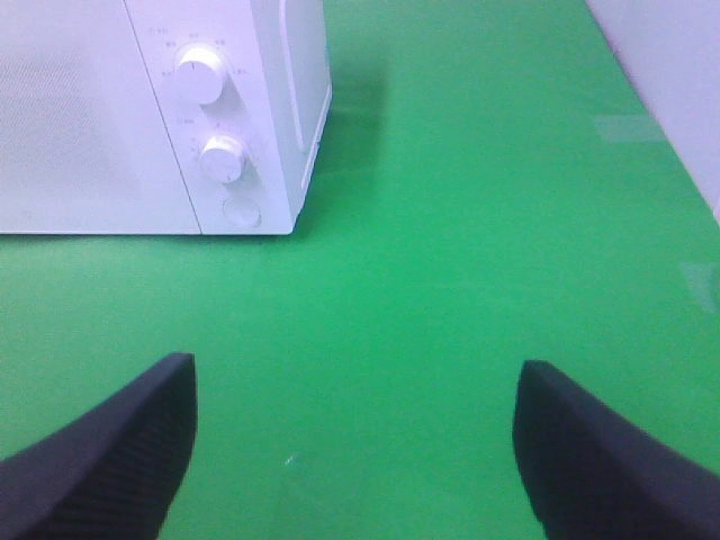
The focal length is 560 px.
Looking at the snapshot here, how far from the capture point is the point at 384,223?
571mm

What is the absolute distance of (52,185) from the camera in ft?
1.715

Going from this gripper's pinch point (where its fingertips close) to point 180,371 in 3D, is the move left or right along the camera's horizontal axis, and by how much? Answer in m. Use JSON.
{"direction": "left", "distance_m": 0.033}

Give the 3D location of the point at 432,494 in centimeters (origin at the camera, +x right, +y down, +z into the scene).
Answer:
(4.8, 16.2, 37.4)

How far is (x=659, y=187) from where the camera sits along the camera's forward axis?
582 mm

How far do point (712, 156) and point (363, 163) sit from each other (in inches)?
14.11

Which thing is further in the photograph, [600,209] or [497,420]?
[600,209]

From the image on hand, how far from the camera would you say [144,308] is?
50.7 centimetres

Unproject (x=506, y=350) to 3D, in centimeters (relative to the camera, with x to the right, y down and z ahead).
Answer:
(11.7, 8.1, 45.1)

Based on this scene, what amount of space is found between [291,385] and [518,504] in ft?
0.596

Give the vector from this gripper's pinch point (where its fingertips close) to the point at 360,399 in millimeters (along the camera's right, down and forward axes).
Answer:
(0, 83, 307)

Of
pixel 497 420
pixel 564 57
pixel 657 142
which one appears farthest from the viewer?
pixel 564 57

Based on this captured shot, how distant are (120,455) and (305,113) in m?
0.521

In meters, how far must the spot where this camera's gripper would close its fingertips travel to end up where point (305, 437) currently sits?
0.310

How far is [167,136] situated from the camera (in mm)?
477

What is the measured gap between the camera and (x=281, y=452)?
1.317 feet

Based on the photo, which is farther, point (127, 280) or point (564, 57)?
point (564, 57)

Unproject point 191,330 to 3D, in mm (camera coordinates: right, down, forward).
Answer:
(-145, 69, 486)

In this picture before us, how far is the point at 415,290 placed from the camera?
0.503 metres

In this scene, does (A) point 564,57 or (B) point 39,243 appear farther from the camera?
(A) point 564,57

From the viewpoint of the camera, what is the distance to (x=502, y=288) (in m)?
0.499

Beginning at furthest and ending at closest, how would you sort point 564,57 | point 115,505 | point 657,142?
1. point 564,57
2. point 657,142
3. point 115,505

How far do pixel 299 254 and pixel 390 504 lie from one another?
0.825ft

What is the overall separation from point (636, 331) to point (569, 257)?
0.092m

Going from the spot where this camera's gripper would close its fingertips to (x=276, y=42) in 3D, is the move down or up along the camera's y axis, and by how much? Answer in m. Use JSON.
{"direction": "up", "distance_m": 0.204}

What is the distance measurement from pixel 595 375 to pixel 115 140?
43.5cm

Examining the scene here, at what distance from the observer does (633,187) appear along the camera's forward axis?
585 millimetres
